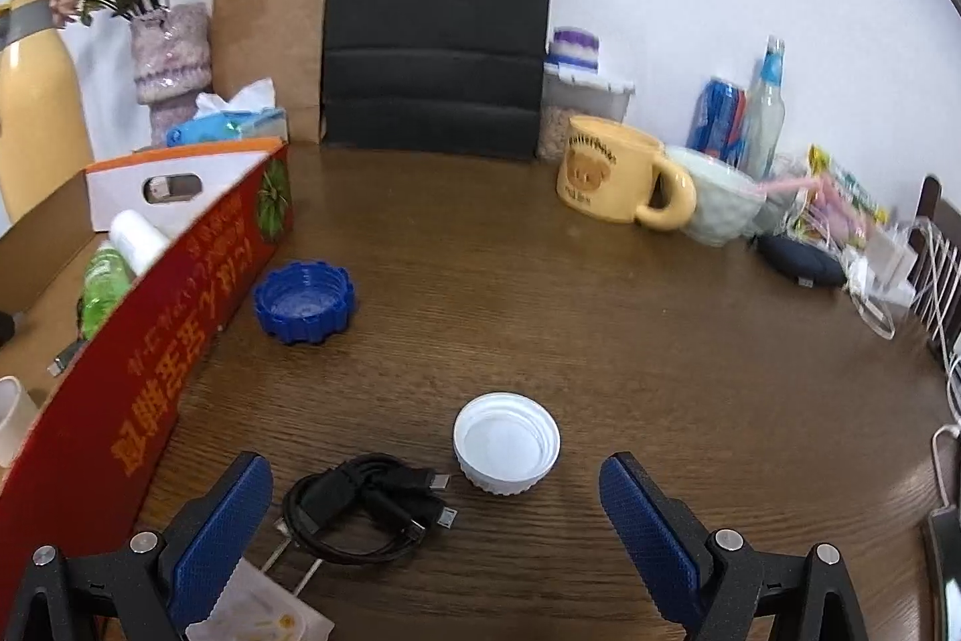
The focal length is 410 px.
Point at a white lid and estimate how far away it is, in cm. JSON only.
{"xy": [507, 441], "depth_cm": 15.1}
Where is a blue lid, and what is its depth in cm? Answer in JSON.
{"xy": [307, 299], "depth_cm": 21.9}
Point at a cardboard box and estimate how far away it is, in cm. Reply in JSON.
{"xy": [132, 387], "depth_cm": 12.6}
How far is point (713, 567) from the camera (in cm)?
5.7
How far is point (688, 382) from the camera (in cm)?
19.8
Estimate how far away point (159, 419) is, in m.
0.146
